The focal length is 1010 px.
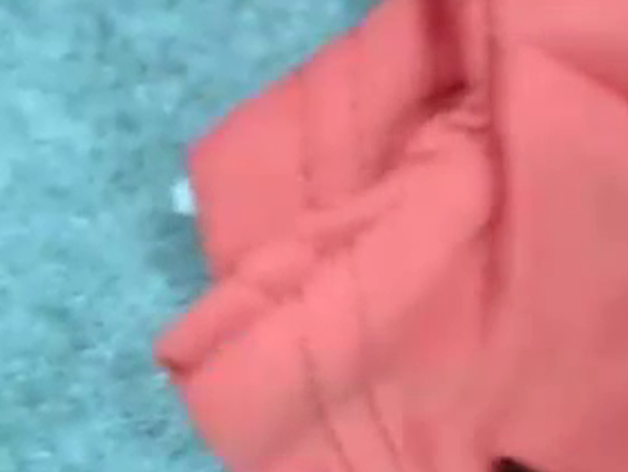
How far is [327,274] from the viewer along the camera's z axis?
10.6 centimetres

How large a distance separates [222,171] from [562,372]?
0.044 metres

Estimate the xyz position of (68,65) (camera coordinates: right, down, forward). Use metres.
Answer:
(-0.024, -0.017, 0.104)

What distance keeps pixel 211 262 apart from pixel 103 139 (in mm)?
17

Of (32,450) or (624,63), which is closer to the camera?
(624,63)

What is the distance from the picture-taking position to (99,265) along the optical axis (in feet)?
0.367

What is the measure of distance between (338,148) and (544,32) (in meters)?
0.023

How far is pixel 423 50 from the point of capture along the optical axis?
102 millimetres

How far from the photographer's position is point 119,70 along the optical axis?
104mm

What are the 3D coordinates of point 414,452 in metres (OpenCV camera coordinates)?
(0.011, 0.025, 0.114)

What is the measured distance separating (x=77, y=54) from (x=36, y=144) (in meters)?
0.010

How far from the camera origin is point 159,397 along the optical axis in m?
0.118

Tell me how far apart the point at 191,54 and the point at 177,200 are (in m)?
0.015

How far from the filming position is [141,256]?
11.1 centimetres

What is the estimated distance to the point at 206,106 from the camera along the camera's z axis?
105 mm

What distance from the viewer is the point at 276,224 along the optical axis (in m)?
0.106

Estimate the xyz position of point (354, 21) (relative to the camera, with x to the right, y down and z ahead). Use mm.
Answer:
(4, -21, 101)

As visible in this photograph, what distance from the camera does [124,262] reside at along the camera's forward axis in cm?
11.2
